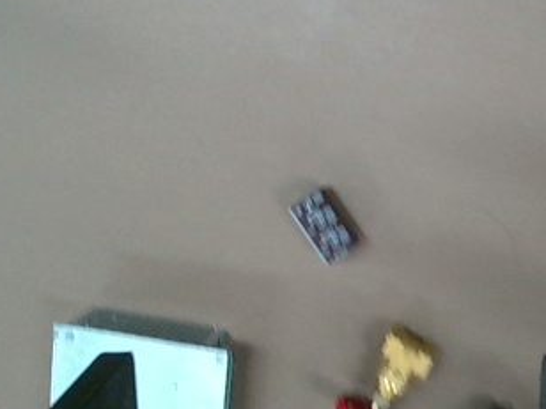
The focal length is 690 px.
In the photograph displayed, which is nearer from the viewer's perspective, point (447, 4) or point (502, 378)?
point (447, 4)

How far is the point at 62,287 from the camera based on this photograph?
0.562m

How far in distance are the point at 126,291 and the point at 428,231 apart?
23.2 cm

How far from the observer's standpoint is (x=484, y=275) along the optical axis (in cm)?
47.2

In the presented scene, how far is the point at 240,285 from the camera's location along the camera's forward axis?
52.3 cm

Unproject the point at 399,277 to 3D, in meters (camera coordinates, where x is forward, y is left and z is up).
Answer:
(0.489, -0.091, -0.051)

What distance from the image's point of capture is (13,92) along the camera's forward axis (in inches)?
21.34

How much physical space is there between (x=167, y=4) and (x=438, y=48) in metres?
0.196

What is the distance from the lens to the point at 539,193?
450 mm

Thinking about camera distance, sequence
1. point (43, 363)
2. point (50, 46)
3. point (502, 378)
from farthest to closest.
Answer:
point (43, 363)
point (50, 46)
point (502, 378)

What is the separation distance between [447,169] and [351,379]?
0.171 metres

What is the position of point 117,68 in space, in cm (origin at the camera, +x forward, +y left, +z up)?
(51.6, 11.1, 10.0)

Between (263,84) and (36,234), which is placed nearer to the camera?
(263,84)

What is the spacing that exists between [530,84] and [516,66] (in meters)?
0.015

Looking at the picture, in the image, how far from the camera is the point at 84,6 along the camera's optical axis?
1.685ft

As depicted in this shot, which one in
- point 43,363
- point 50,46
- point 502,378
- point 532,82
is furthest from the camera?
point 43,363

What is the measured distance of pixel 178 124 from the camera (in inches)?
20.15

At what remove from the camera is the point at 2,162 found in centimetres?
55.5

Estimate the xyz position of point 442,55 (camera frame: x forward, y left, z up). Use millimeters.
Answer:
(451, -115, 101)

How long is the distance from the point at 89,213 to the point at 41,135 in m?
0.068

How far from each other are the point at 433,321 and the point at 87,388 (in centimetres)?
38.0

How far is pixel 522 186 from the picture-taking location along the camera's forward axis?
45.3cm

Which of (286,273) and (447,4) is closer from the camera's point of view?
(447,4)
